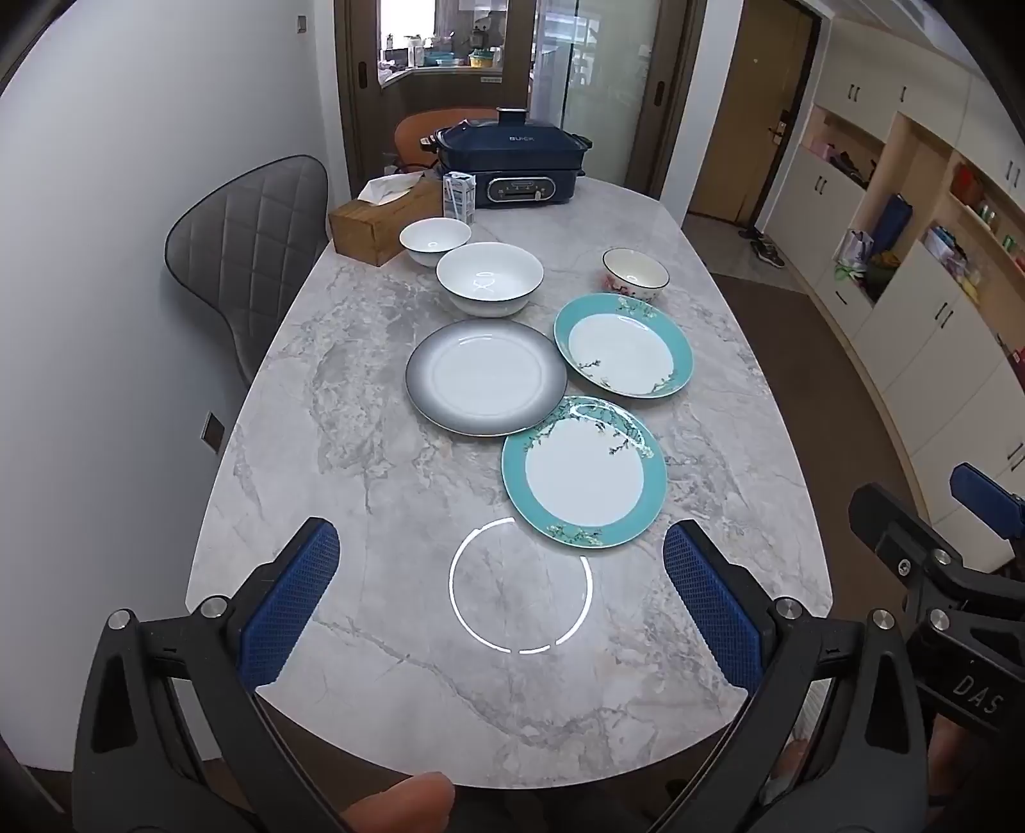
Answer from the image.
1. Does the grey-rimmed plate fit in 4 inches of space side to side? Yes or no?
No
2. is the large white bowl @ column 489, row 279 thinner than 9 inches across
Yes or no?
Yes
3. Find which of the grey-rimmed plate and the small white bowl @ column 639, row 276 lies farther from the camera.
The small white bowl
